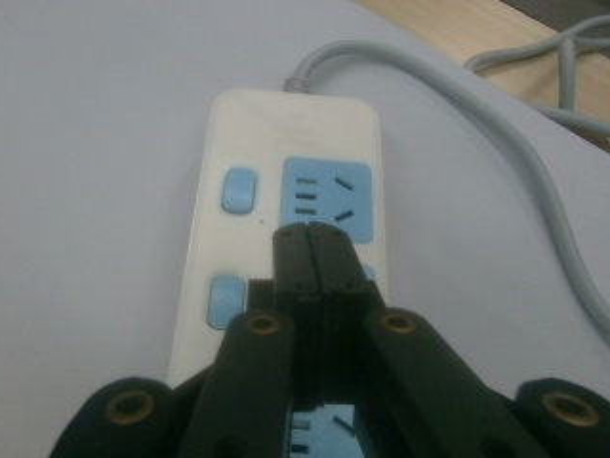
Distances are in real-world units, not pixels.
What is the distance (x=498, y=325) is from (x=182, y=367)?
5.10 inches

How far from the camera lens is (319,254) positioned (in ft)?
0.311

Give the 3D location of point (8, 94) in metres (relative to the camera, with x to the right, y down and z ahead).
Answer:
(-0.148, -0.067, 0.194)

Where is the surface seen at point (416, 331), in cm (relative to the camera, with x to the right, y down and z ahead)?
(1.9, 1.7, 7.2)

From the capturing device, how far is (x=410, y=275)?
0.600ft

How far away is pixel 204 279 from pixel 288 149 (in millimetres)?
62

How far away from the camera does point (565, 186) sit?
21.4cm

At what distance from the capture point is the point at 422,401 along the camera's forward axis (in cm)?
5.5

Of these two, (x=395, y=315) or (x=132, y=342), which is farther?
(x=132, y=342)

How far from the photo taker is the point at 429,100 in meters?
0.225

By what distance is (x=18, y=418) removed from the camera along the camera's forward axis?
139mm

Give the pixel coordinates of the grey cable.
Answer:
[477,115]

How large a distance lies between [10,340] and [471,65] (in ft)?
0.898

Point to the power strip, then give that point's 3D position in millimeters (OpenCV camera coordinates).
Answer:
[296, 123], at (-4, -44, 171)

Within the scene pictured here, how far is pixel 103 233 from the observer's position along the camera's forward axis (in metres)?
0.171

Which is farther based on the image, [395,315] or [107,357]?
[107,357]

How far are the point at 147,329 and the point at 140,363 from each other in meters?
0.013

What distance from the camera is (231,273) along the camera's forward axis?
0.466 feet

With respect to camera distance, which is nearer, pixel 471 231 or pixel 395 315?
pixel 395 315
